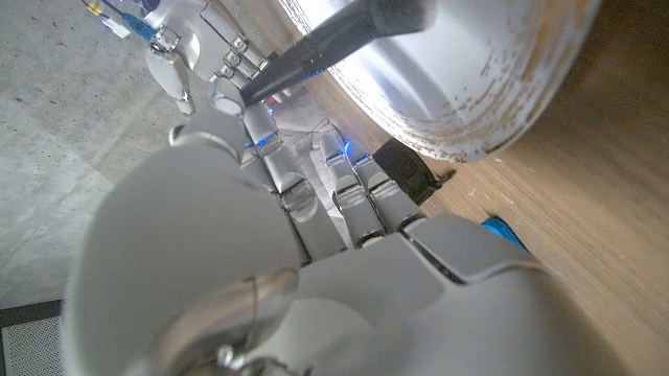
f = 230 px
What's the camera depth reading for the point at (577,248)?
About 12.3 centimetres.

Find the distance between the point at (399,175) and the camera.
About 24.9 centimetres.

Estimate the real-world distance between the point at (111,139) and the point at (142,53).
About 30.9 centimetres.

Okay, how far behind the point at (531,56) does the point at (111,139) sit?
About 73.9 centimetres.

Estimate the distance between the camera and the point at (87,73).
About 64.2 centimetres.

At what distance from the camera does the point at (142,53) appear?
About 68.4 centimetres.

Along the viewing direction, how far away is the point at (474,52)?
About 8.5 centimetres.

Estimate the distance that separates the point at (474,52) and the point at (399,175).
About 16.9 centimetres.

